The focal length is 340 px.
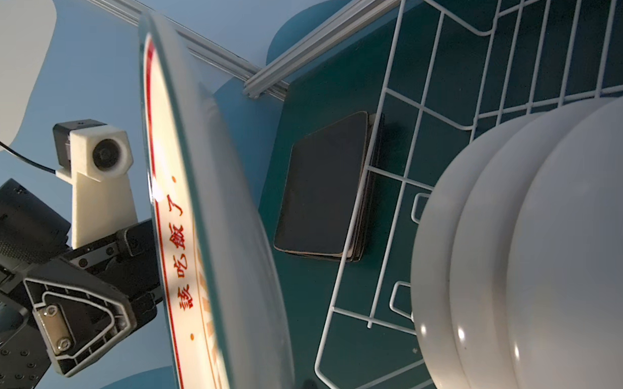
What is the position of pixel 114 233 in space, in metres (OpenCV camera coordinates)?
(-0.157, 0.029, 0.255)

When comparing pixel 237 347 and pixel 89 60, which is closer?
pixel 237 347

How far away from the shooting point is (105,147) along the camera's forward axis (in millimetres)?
233

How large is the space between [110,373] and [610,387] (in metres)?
0.832

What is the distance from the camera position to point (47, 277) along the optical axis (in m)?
0.204

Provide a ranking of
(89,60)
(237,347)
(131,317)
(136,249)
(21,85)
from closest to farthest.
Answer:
(237,347) → (131,317) → (136,249) → (21,85) → (89,60)

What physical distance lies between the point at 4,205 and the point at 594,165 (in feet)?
1.228

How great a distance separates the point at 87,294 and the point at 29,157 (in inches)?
23.60

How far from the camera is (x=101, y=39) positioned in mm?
693

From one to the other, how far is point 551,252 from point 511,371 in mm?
53

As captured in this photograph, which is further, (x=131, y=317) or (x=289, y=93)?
(x=289, y=93)

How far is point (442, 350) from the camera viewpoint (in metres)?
0.182

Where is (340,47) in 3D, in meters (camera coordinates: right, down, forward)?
(0.054, -0.272, 0.689)

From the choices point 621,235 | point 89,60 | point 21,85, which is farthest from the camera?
point 89,60

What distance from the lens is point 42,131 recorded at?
63.2 cm

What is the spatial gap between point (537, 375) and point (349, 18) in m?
0.514

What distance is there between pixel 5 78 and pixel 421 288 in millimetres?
808

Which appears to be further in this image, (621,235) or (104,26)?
(104,26)

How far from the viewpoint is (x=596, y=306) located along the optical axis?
0.147 meters

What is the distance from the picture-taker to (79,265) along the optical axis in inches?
9.13

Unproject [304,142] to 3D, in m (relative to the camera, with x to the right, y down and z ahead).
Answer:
(-0.015, -0.090, 0.630)

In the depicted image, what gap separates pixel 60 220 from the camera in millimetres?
268

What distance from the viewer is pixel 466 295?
0.564ft
